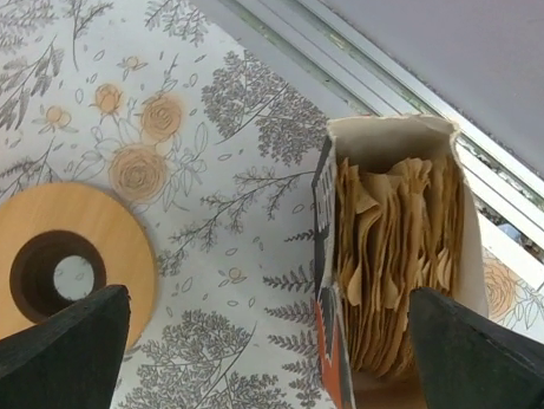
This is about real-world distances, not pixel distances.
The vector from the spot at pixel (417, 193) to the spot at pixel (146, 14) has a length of 23.8 centimetres.
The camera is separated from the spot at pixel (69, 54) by 35.3 centimetres.
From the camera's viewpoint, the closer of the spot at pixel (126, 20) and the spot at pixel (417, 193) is the spot at pixel (417, 193).
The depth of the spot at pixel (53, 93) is 35.1 centimetres.
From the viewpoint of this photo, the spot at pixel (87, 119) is 34.7 centimetres away.
